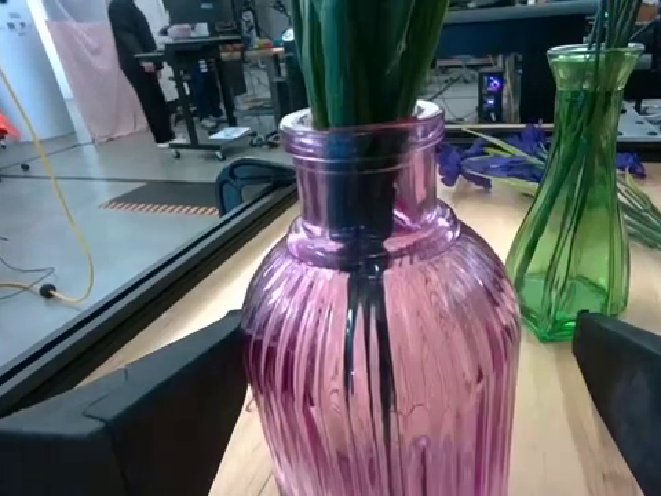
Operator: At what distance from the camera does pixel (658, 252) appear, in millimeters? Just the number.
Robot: 254
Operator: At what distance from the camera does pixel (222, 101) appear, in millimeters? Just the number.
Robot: 4154
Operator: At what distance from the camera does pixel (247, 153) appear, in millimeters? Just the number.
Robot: 3846
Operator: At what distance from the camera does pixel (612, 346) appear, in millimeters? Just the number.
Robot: 86
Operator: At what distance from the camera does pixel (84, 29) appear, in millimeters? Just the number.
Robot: 4834
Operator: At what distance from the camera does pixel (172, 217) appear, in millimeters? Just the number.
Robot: 2808
